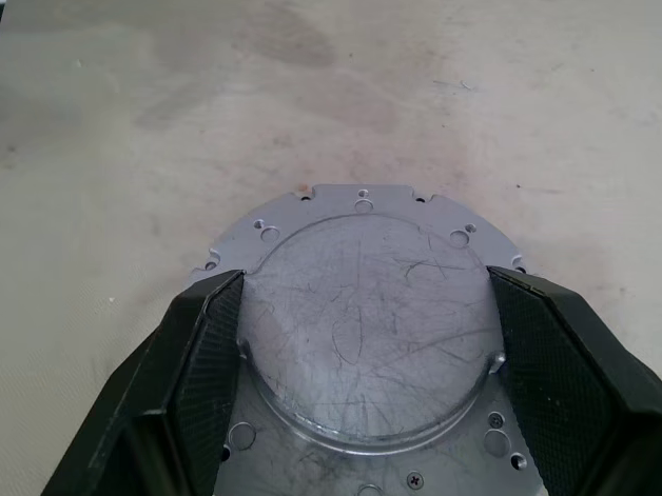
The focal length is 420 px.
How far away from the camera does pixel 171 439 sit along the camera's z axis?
5.9cm

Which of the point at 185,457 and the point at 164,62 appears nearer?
the point at 185,457

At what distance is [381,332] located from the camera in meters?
0.092

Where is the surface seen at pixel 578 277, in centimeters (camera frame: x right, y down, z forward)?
(7.7, 0.9, 13.1)

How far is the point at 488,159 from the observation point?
0.155m

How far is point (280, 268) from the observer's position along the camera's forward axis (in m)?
0.104

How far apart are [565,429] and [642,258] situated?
9.5 centimetres

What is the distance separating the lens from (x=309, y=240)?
0.107 metres

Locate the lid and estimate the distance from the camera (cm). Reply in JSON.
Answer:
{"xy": [365, 334], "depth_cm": 9.2}

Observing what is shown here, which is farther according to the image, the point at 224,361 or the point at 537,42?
the point at 537,42

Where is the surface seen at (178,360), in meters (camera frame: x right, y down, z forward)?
(-0.023, 0.017, 0.064)

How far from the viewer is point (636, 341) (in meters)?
0.121

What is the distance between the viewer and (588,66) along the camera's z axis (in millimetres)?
180

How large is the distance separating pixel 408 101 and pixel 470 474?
5.48 inches

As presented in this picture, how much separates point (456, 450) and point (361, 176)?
3.88 inches

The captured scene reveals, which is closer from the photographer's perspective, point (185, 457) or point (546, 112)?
point (185, 457)

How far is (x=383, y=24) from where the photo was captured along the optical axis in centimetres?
19.7

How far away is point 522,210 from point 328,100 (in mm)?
88
